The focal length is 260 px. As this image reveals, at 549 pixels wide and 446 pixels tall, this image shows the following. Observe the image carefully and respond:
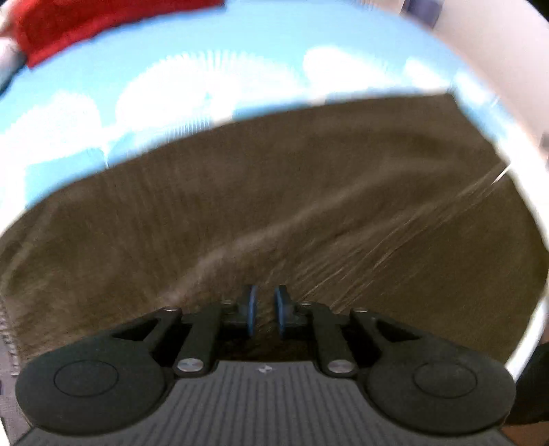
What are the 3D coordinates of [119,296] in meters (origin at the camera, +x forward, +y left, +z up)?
(0.181, 0.125, -0.055)

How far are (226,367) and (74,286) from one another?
0.20 metres

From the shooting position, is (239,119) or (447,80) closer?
(239,119)

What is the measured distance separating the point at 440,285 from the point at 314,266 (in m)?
0.15

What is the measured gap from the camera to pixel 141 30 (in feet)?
1.35

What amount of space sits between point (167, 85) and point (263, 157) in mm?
201

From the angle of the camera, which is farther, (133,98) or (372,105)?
(372,105)

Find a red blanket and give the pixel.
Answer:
(85, 23)

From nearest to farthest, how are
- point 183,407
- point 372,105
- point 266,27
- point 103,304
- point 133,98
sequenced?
point 183,407
point 103,304
point 133,98
point 372,105
point 266,27

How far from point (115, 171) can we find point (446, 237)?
384 millimetres

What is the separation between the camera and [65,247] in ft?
0.62

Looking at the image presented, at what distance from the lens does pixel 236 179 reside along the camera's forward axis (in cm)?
24.9

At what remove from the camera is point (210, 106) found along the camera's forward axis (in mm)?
297

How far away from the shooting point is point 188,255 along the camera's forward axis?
0.680ft

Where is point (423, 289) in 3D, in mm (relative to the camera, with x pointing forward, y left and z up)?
(220, -154, -60)

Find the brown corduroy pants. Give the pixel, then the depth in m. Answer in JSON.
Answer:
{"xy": [274, 205], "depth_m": 0.240}

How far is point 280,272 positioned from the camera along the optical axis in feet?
0.69

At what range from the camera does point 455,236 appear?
0.846 ft

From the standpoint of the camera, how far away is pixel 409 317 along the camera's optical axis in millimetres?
205
